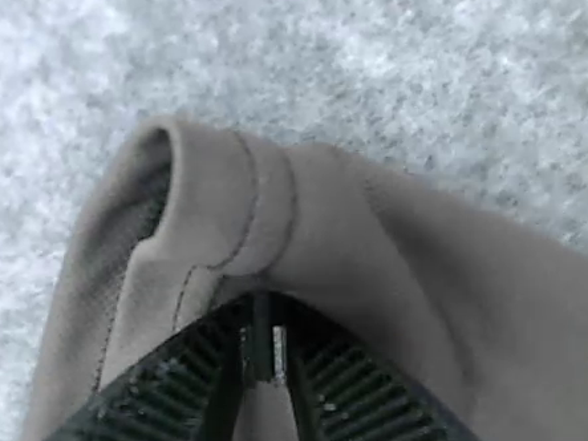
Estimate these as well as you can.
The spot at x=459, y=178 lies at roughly 11 centimeters from the camera.
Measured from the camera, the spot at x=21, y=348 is 12 centimeters away.
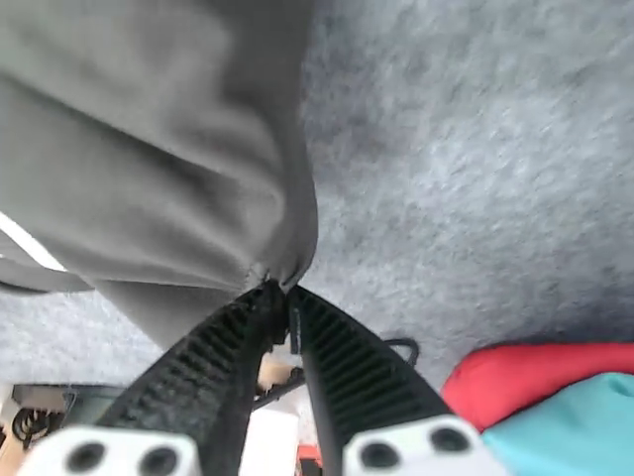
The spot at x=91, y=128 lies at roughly 15 centimeters from the camera.
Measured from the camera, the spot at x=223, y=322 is 11 centimeters away.
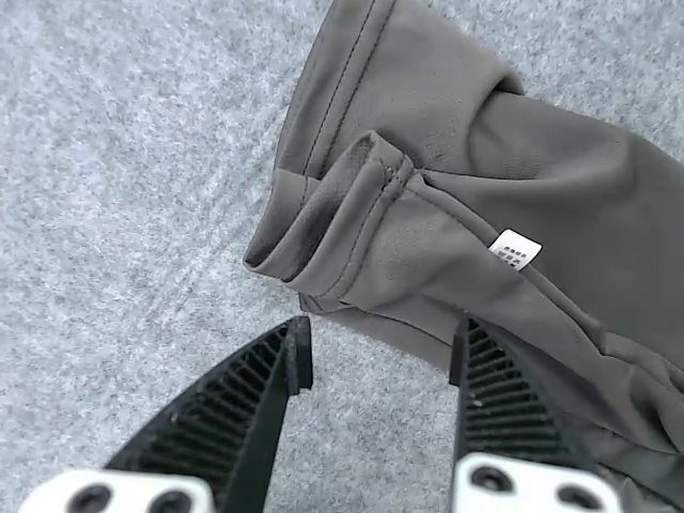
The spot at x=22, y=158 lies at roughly 19 centimeters from the camera.
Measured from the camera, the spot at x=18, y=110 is 19 centimeters away.
